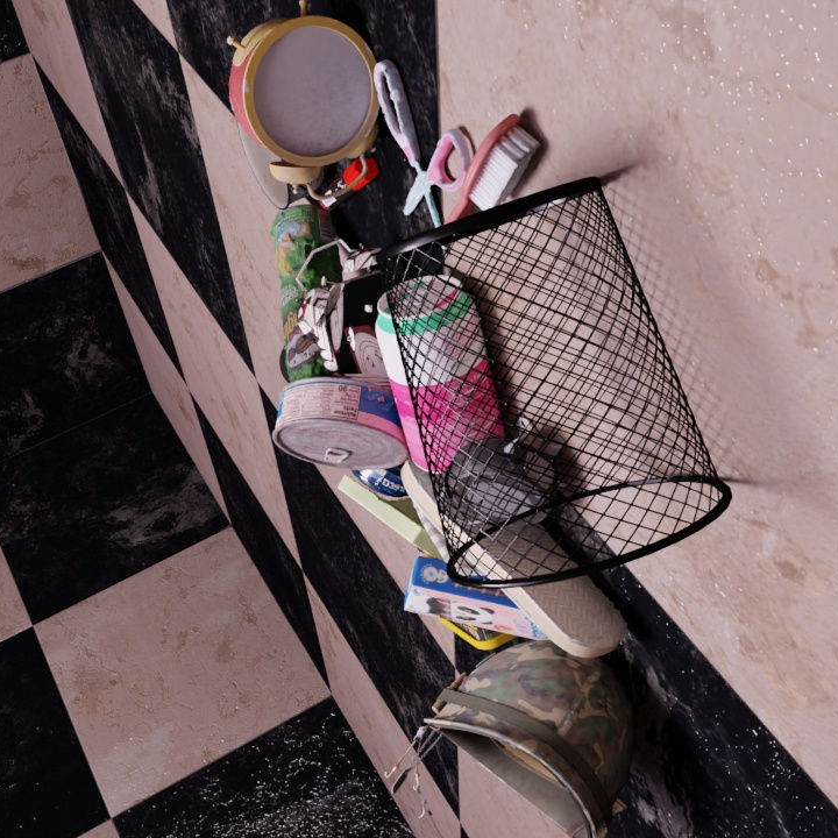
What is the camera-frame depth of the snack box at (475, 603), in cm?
103.4
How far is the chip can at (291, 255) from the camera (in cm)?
110.0
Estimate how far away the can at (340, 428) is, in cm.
101.5
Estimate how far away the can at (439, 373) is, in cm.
93.9
